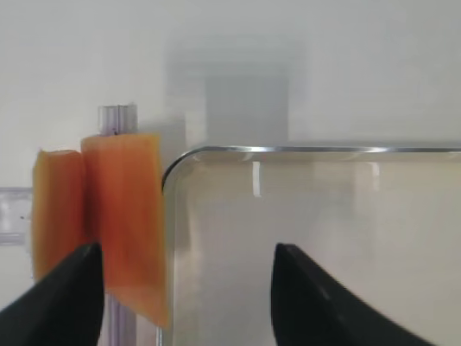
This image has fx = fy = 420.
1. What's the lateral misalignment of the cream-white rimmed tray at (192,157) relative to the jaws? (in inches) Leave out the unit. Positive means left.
-0.2
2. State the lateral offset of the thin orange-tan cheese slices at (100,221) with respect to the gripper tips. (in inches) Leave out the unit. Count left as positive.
+1.7
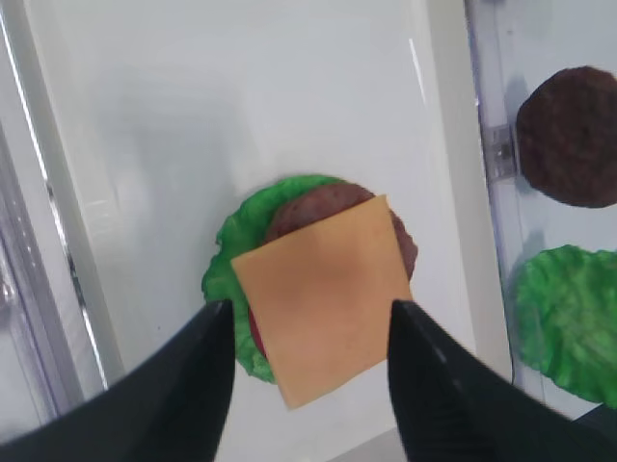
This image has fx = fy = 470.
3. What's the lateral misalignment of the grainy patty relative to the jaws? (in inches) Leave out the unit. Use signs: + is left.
-0.5
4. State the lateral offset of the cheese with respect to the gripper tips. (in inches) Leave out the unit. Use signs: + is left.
-0.3
